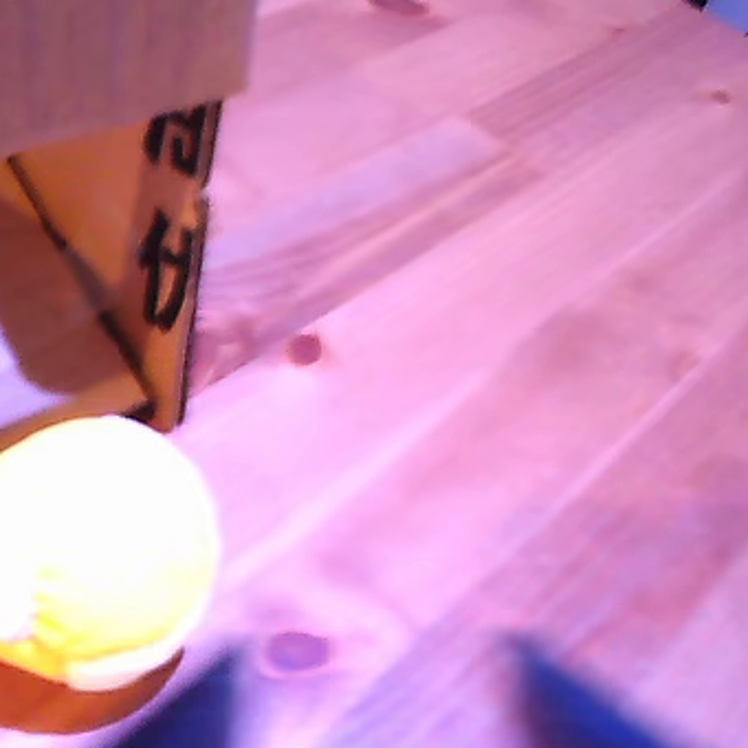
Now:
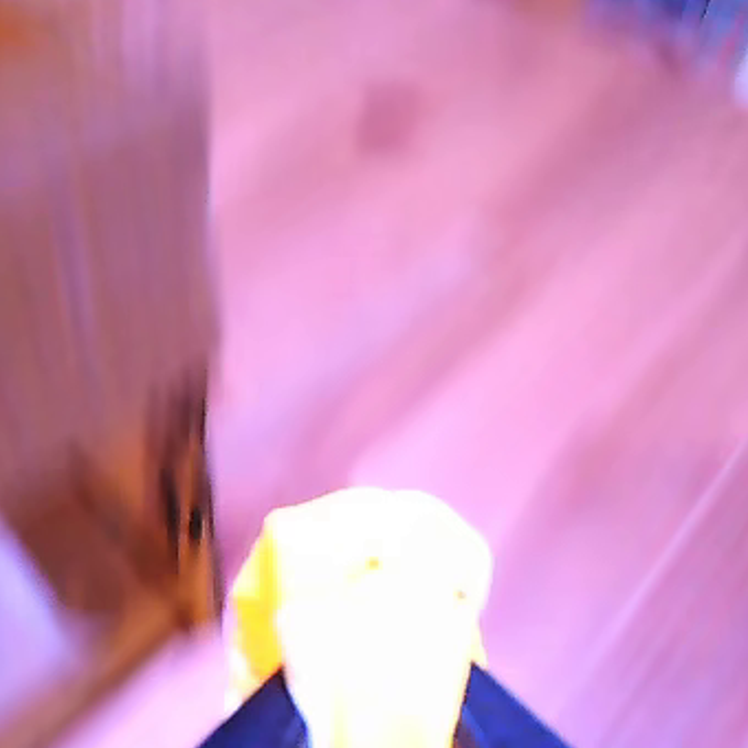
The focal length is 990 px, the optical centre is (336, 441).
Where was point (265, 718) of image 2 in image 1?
on the gripper
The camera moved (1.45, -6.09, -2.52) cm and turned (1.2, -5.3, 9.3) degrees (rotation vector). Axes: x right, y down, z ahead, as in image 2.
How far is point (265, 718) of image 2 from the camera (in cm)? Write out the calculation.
Match in image 1: it moves with the camera, so can't triangulate
Estimated depth ~ 10.8 cm
